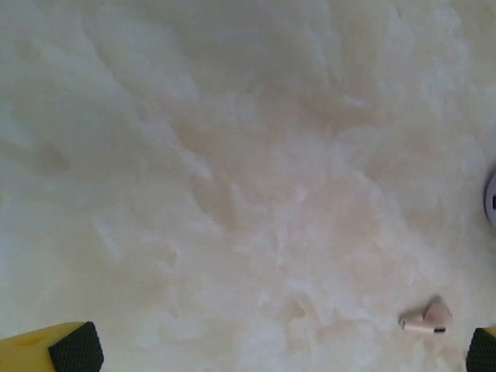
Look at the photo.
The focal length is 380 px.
If this photo were rotated 90 degrees clockwise, would the pink-beige earbud at pixel (429,318) end up nearer the top or bottom? bottom
Imagine wiping the image blank with a sideways stroke beginning at the right border. Does the pink-beige earbud at pixel (429,318) vanish ahead of the centre point? yes
